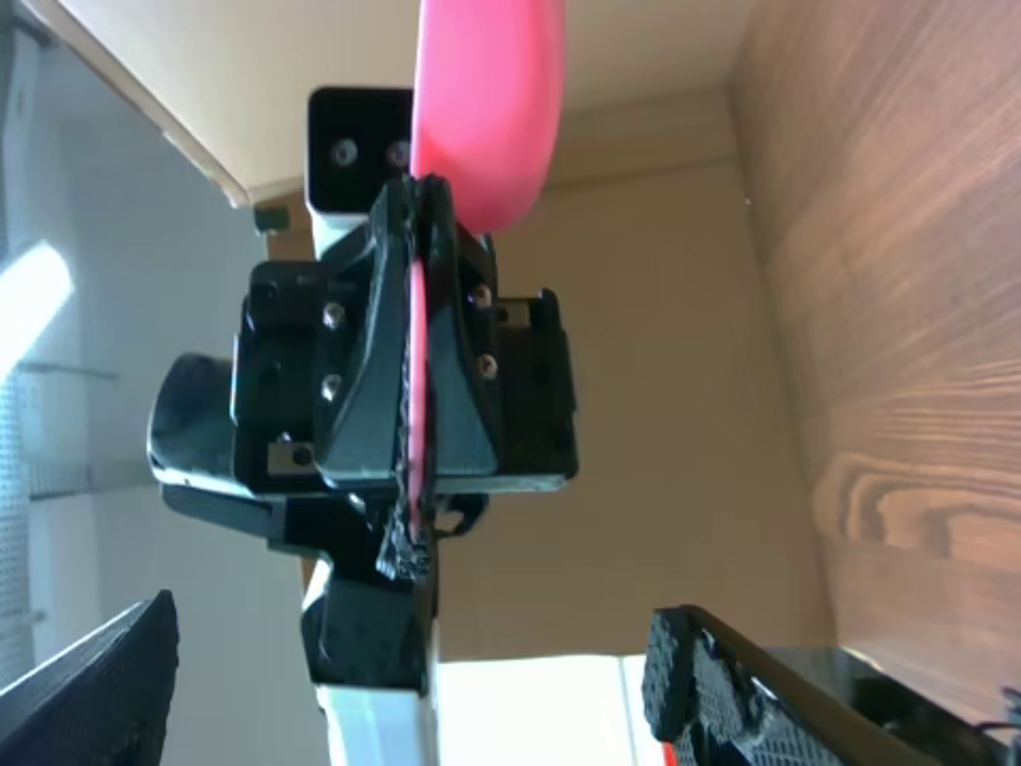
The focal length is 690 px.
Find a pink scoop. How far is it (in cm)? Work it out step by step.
Location: (494, 50)
Opposite edges: (415, 109), (555, 119)
Size in pixels = √((555 − 415)² + (119 − 109)²) = 140 px
Physical size ≈ 3.0 cm
Depth = focal length × physical size ÷ size in pixels = 690 × 3.0 ÷ 140 = 14.8 cm
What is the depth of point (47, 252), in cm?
202.6
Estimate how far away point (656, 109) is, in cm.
100.2
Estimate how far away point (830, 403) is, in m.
0.792
